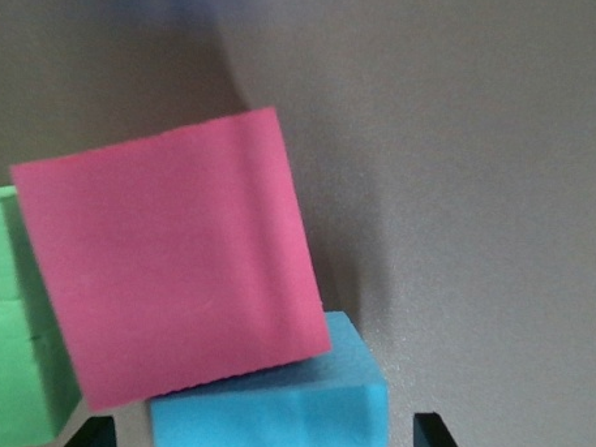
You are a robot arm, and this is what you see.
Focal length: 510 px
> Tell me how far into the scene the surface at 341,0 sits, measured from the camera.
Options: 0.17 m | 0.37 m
0.17 m
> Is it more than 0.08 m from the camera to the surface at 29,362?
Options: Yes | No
Yes
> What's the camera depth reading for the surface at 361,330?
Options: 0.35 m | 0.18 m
0.18 m
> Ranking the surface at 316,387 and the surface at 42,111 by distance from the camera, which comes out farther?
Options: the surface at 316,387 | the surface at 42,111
the surface at 42,111
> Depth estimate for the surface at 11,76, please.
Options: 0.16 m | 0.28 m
0.16 m
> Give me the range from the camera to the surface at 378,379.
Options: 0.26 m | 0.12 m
0.12 m
